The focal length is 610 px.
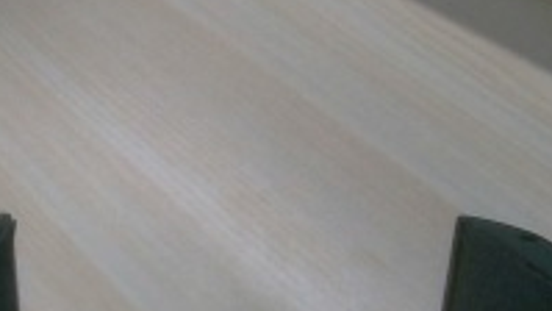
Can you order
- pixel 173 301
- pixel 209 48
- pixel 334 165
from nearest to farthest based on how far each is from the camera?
1. pixel 173 301
2. pixel 334 165
3. pixel 209 48

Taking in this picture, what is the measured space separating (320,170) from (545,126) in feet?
0.211

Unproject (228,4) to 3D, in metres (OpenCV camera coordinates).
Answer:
(-0.017, -0.051, 0.210)

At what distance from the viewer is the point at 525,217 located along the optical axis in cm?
17.2

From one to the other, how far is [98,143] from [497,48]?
0.126m

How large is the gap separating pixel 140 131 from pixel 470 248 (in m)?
0.114

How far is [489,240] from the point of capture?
92mm

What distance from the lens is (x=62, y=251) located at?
162 mm

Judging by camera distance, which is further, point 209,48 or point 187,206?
point 209,48

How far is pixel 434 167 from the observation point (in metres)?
0.179

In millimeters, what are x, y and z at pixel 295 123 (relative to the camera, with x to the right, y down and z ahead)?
(5, -9, 186)

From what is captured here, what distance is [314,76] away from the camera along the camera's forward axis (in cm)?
19.5

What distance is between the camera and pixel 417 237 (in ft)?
0.551

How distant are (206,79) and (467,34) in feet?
0.270

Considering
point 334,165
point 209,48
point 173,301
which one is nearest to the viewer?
point 173,301

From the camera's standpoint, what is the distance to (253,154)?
0.180 m

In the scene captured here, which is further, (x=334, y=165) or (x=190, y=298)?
(x=334, y=165)

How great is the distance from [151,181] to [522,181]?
0.103 meters

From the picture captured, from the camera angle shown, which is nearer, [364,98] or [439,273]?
[439,273]

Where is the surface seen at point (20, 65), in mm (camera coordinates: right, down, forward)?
(-86, -31, 196)

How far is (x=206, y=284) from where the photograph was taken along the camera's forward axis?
0.521ft

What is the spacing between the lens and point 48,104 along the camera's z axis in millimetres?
188

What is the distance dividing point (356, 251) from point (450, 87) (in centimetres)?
6.1
